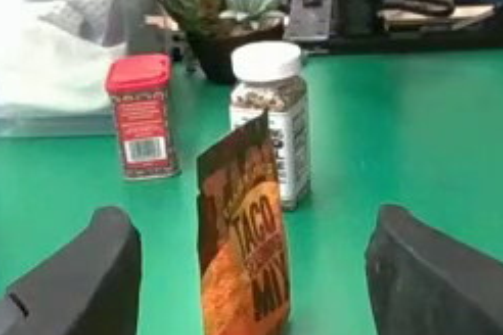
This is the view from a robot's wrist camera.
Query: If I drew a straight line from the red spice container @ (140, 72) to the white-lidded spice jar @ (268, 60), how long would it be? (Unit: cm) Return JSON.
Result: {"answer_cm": 13.2}
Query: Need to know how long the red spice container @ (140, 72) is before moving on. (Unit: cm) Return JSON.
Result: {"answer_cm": 9.9}
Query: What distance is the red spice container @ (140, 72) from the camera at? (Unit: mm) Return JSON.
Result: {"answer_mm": 520}
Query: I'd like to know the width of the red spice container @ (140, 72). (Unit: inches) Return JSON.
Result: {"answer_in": 1.6}
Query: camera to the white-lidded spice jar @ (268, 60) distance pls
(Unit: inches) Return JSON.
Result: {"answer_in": 16.7}
